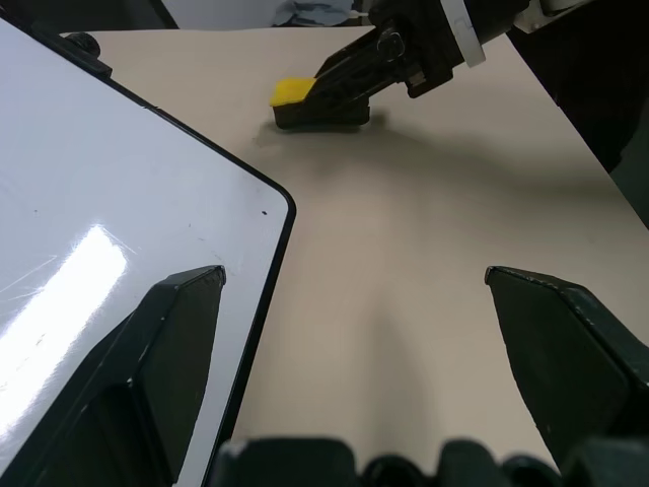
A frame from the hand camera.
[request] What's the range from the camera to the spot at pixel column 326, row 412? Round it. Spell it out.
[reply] Fifteen centimetres.
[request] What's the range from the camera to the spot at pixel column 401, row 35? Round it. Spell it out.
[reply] Twenty-one centimetres.
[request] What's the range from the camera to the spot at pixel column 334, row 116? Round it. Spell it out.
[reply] Twenty-six centimetres.
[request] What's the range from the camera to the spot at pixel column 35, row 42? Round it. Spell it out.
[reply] Twelve centimetres.
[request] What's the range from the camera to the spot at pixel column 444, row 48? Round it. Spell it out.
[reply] Twenty-one centimetres.
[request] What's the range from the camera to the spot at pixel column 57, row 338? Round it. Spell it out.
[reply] Ten centimetres.
